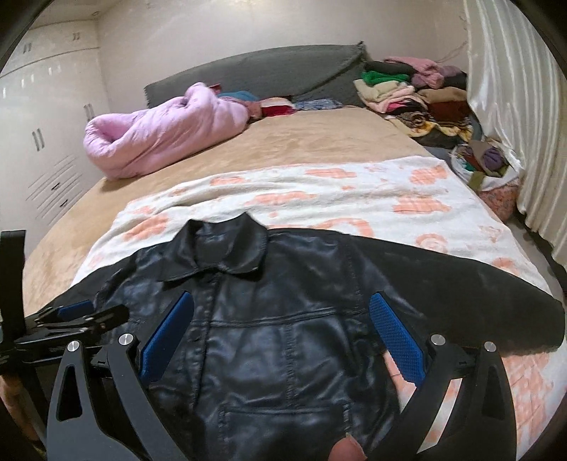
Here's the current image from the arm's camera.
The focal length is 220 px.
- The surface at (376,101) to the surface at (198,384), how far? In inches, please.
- 68 inches.
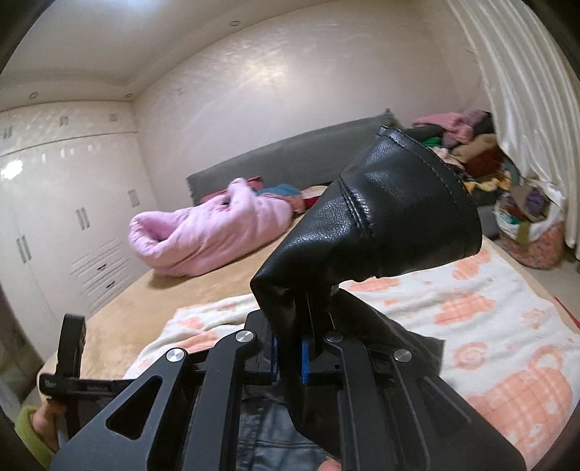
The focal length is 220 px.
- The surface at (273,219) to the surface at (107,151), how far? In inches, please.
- 95 inches.
